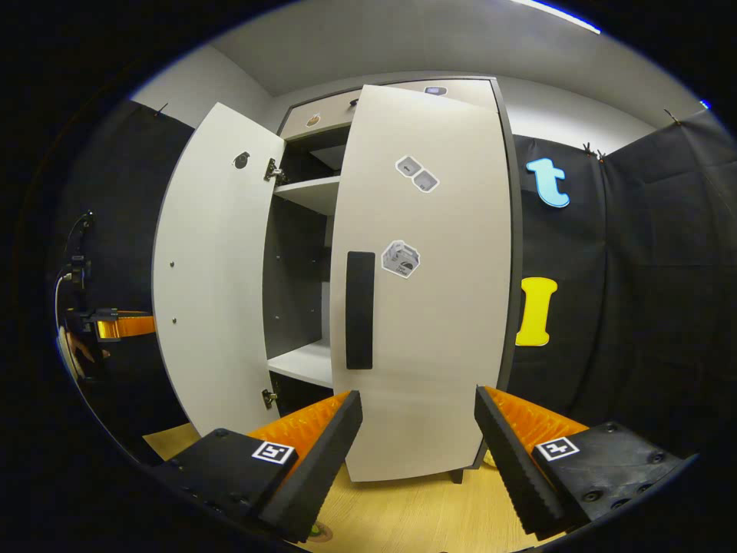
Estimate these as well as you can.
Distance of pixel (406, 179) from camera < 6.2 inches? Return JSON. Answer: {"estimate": false}
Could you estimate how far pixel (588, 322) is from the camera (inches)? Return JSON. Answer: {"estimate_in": 26.4}
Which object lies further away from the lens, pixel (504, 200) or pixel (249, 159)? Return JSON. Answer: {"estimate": "pixel (249, 159)"}
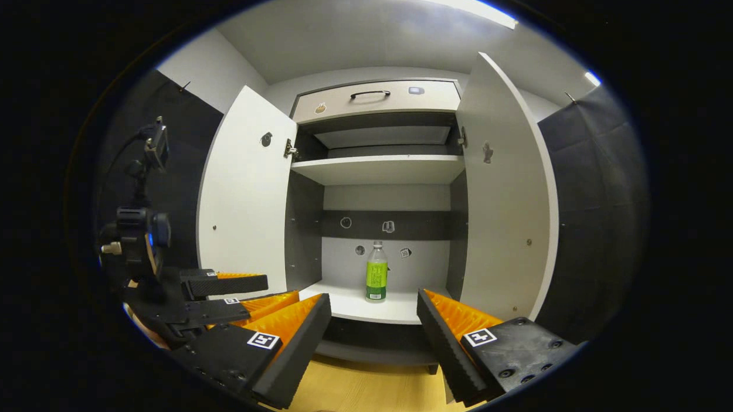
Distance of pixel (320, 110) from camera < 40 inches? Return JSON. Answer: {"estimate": true}
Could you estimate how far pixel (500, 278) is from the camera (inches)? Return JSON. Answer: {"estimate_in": 7.7}
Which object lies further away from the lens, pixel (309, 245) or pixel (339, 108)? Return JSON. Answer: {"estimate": "pixel (309, 245)"}
